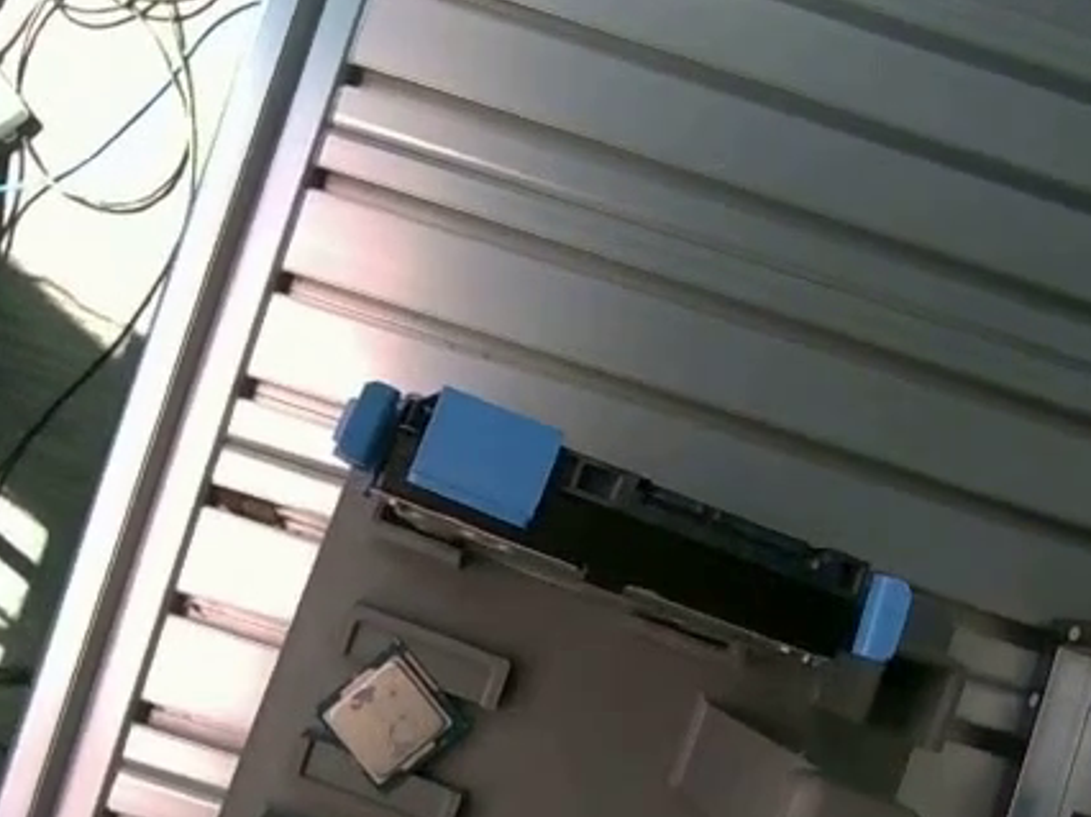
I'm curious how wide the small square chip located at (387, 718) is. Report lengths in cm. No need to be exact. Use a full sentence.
The small square chip located at (387, 718) is roughly 4 cm across.

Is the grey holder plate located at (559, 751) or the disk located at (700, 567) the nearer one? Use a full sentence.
The nearer to the camera, of the grey holder plate located at (559, 751) and the disk located at (700, 567), is the disk.

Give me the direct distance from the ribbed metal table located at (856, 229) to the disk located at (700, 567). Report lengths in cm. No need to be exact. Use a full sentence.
A straight line from the ribbed metal table located at (856, 229) to the disk located at (700, 567) would be 22 cm long.

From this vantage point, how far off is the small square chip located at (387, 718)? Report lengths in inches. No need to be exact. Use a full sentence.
Relative to the camera, the small square chip located at (387, 718) sits at a depth of 13 in.

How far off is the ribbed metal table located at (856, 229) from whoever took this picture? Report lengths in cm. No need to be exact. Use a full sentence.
The distance from the camera to the ribbed metal table located at (856, 229) is 37 cm.

